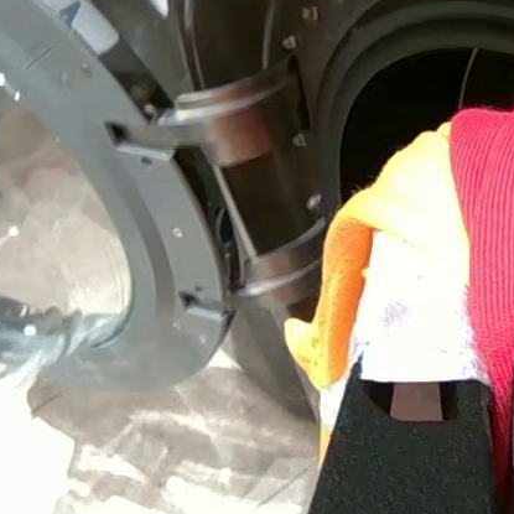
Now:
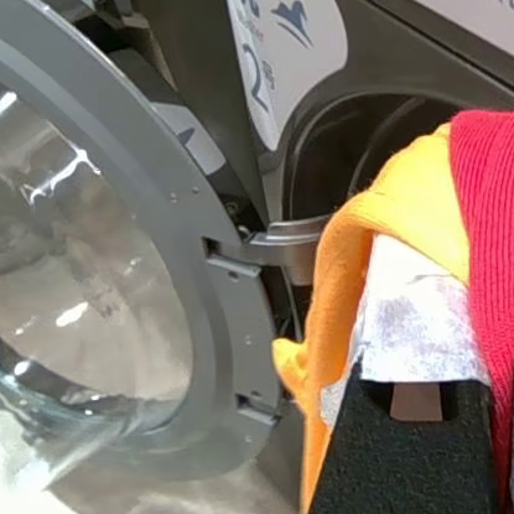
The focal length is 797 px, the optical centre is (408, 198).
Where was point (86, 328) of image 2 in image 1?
[3, 238]
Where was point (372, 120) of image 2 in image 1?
out of view
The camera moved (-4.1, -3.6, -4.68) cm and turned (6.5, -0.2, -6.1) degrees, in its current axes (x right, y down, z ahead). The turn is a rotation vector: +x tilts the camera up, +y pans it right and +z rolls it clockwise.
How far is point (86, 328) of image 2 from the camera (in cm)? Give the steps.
Same point in image 1: (3, 238)
Lens distortion: small
Corrected for the turn = (3, 238) rotated by (-6.5, 0.2, 6.1) degrees = (-4, 285)
Shift in x = -4 - 86 = -90 px
Pixels from centre = -4 - 408 = -412 px
Depth = (focal length * move right - pixels from centre * move ahead) / shift = (797 * (-4.1) - (-412) * (-4.68)) / (-90) = (-3267.7 - 1928.16) / (-90) = -5195.86 / (-90) = 57.7 cm
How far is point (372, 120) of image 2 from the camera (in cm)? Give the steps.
Same point in image 1: out of view, so can't triangulate
Estimated depth: about 48.1 cm
